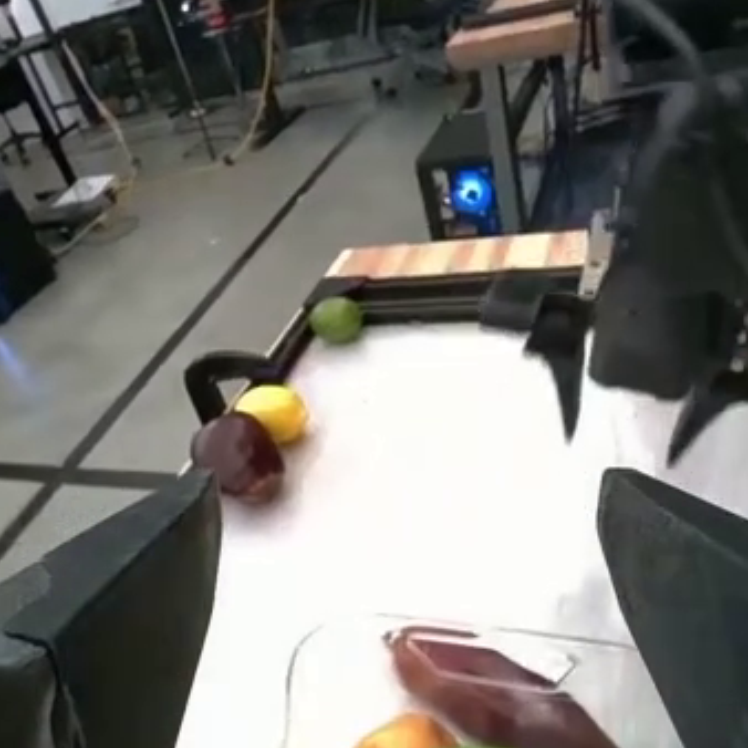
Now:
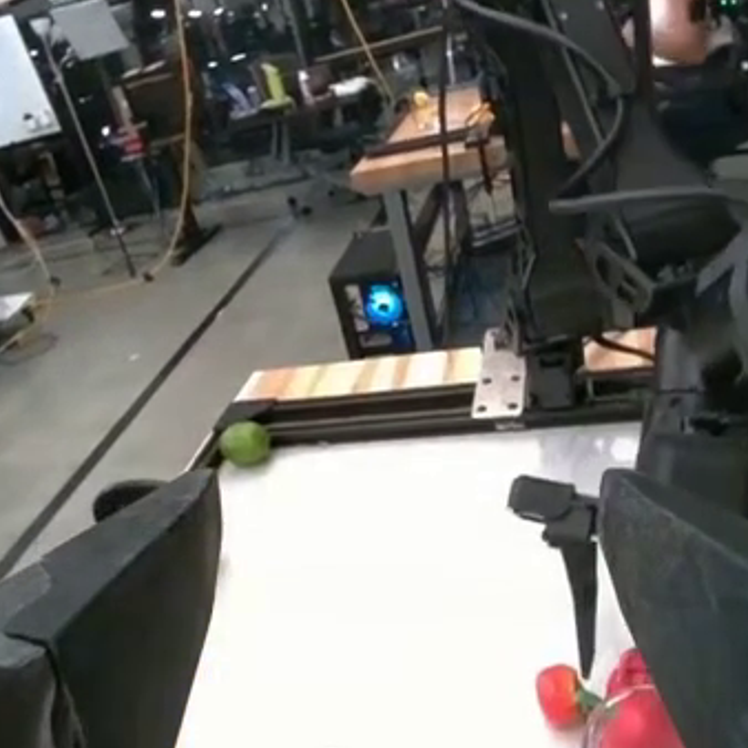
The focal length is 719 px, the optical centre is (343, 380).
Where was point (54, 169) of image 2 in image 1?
[133, 46]
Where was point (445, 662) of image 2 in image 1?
[541, 541]
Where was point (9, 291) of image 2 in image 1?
[93, 172]
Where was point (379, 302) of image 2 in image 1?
[467, 189]
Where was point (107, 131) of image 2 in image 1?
[187, 6]
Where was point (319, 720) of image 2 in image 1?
[411, 587]
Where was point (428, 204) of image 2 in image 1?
[525, 84]
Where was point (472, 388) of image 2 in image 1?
[577, 271]
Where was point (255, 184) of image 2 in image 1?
[338, 65]
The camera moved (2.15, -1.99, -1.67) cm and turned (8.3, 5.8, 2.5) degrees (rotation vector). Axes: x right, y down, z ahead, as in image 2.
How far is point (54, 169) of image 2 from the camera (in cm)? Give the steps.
Match in image 1: (133, 46)
Lens distortion: small
With the camera's turn undone = (133, 46) rotated by (-8.3, -5.8, -2.5) degrees = (53, 167)
Parallax in y = 167 - 169 = -2 px, too small to triangulate
Estimated depth ≈ 498.1 cm
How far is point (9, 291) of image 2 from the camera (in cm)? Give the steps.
Match in image 1: (93, 172)
Lens distortion: small
With the camera's turn undone = (93, 172) rotated by (-8.3, -5.8, -2.5) degrees = (10, 288)
Parallax in y = 288 - 291 = -3 px, too small to triangulate
Estimated depth ≈ 506.0 cm
